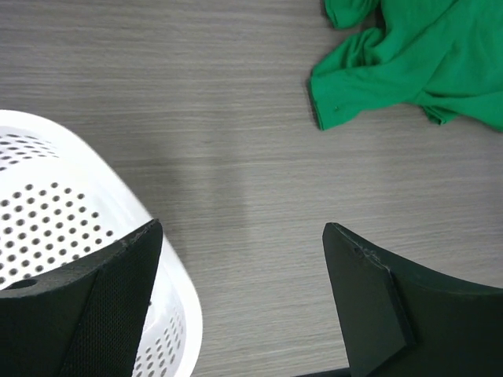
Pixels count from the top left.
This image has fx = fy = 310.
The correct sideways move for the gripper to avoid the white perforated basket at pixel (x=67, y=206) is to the right.
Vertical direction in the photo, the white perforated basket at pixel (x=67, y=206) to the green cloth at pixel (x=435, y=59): up.
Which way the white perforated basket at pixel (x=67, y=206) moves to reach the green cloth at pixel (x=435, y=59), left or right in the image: right.
